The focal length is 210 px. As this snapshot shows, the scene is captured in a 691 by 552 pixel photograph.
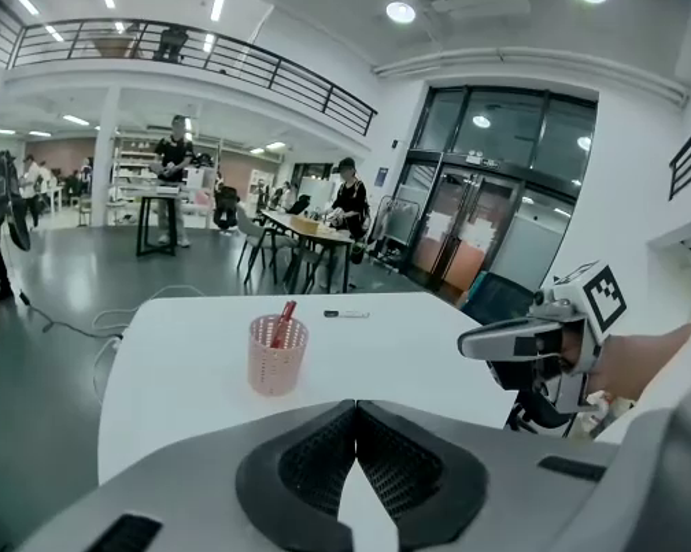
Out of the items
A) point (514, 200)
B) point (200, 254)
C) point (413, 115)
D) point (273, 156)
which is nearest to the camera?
point (200, 254)

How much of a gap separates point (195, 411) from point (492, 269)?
4098mm

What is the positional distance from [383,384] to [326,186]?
5.545 metres

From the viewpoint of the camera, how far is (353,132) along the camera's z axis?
14.798 feet

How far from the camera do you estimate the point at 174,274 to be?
190.6cm

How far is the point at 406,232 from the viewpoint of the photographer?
4327 millimetres

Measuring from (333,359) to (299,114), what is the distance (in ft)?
16.210

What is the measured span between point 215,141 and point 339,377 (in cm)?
608.9

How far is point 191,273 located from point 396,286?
3.039 meters

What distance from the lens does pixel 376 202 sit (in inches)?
187.07

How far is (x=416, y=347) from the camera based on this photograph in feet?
1.784

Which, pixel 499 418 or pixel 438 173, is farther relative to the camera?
pixel 438 173

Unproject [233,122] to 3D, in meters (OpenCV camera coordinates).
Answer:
(-2.467, -3.446, 3.837)

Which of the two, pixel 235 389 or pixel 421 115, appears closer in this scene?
pixel 235 389

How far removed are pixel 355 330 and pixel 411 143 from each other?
204.91 inches

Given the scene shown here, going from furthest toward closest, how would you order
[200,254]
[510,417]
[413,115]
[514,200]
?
[413,115]
[514,200]
[200,254]
[510,417]

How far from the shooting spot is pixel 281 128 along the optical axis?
4035mm

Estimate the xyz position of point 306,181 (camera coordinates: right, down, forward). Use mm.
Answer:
(-1101, -2673, 5643)

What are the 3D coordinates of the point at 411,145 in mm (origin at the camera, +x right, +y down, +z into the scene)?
(1498, -3064, 4360)

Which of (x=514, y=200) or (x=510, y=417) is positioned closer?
(x=510, y=417)

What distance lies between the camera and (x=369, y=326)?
58.1 cm

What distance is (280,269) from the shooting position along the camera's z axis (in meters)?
2.742

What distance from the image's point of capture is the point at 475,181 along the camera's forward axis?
3.410m
